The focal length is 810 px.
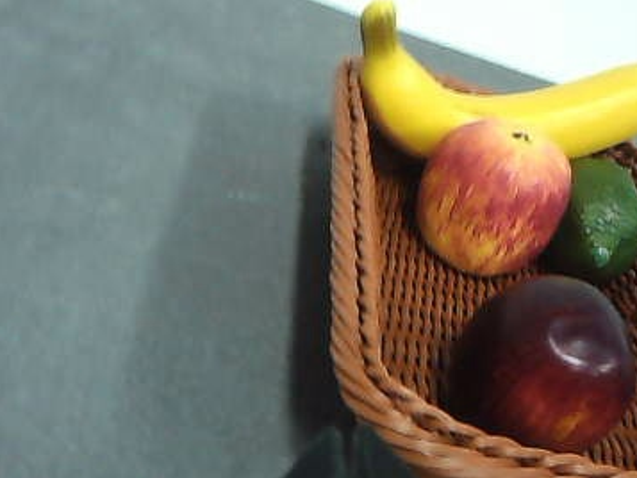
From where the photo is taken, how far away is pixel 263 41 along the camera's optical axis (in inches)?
23.11

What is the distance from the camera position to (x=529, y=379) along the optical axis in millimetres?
272

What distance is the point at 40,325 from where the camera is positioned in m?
0.289

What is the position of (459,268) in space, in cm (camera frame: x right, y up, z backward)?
(6.8, -1.4, -38.6)

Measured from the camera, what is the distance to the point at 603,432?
0.279m

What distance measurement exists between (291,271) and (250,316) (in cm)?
4.2

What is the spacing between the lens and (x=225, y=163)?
0.425 metres

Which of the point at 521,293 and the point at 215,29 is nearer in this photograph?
the point at 521,293

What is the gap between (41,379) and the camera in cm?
27.0

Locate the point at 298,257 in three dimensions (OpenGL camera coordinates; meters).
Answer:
(-0.009, -0.009, -0.377)

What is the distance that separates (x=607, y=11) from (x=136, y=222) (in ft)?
1.727

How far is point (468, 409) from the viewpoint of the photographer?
0.289 meters

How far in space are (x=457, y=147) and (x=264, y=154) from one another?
121mm

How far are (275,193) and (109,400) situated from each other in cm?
17.2

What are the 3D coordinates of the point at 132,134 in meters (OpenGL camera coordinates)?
(-0.094, 0.053, -0.418)

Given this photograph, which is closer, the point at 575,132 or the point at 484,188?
the point at 484,188

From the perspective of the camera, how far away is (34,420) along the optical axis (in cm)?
25.7

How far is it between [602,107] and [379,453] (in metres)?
0.362

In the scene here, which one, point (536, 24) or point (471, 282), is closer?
point (471, 282)

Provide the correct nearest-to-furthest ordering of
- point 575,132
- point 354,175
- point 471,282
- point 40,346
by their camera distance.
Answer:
point 40,346 < point 354,175 < point 471,282 < point 575,132

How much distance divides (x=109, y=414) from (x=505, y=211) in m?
0.192

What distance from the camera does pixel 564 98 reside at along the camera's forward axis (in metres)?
0.431

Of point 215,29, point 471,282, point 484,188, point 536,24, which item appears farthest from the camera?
point 536,24
